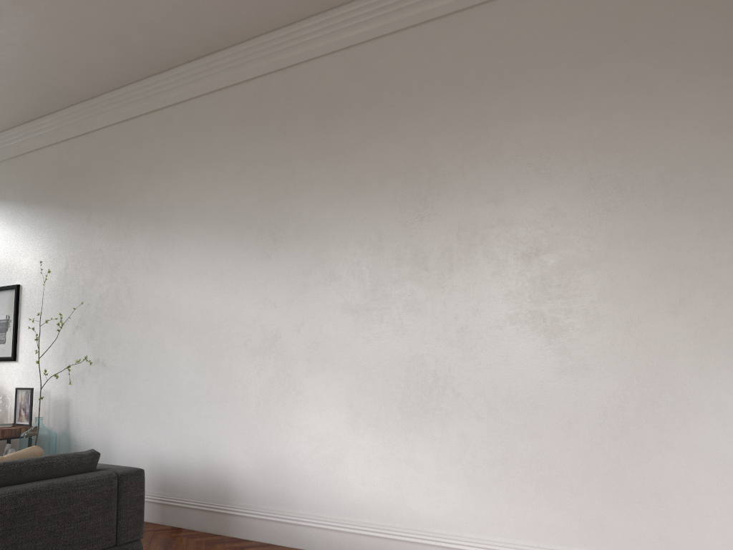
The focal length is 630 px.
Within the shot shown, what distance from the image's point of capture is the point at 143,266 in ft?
18.9

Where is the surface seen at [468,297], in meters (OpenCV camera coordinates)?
(0.65, 0.06, 4.05)

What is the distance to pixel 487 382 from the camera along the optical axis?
3931mm

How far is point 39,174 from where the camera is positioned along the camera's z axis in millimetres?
6807

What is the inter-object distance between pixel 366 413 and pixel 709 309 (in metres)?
2.21

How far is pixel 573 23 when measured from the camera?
152 inches

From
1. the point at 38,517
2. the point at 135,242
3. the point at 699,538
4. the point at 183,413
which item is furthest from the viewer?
the point at 135,242

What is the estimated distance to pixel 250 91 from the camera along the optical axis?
5.24m

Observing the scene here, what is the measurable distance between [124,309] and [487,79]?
3.80m

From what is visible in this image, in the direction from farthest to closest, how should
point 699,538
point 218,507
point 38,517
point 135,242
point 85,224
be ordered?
point 85,224
point 135,242
point 218,507
point 38,517
point 699,538

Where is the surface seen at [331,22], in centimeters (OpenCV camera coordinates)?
(-26, -202, 482)

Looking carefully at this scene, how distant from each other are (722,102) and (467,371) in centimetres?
207

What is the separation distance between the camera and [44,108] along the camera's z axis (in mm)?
6619

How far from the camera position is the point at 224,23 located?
502cm

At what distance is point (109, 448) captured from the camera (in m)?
5.78

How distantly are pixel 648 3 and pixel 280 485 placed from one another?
397 cm

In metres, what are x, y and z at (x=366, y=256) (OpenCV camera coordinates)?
(0.00, -0.23, 4.49)

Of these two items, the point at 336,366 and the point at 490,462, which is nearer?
the point at 490,462

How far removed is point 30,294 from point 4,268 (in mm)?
615

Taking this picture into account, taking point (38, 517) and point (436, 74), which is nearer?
point (38, 517)

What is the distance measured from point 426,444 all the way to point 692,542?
61.7 inches

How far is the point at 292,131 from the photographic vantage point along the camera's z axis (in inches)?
195

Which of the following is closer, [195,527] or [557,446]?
[557,446]
